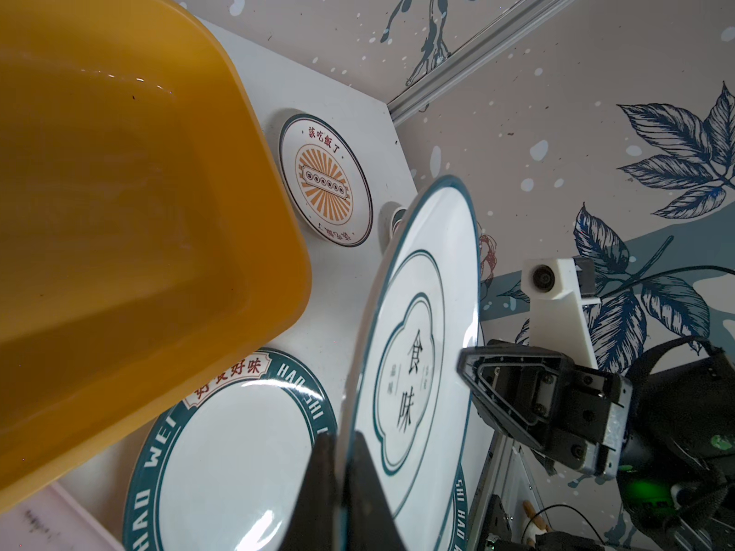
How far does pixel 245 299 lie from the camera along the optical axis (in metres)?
0.260

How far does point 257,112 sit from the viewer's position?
1.184ft

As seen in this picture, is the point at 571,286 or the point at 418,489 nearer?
the point at 418,489

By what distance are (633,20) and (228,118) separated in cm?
66.4

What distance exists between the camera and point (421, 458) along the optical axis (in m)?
0.176

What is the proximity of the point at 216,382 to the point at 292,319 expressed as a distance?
7.6 centimetres

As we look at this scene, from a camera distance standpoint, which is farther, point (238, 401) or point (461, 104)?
point (461, 104)

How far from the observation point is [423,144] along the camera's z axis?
2.443 ft

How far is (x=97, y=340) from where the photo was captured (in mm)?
180

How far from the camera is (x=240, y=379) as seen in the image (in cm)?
25.0

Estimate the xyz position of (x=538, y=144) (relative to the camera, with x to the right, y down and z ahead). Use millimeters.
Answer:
(324, -235, 626)

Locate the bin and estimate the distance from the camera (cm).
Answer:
(65, 190), 18.3 cm

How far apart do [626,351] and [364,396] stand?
69.8 cm

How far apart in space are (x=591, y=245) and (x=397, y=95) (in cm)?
49.0

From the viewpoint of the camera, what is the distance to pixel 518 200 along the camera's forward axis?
66.1 centimetres

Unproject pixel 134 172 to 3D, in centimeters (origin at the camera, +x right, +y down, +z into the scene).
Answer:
(-18.2, -7.5, 22.4)

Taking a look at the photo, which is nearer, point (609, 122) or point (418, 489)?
point (418, 489)

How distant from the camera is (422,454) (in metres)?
0.179
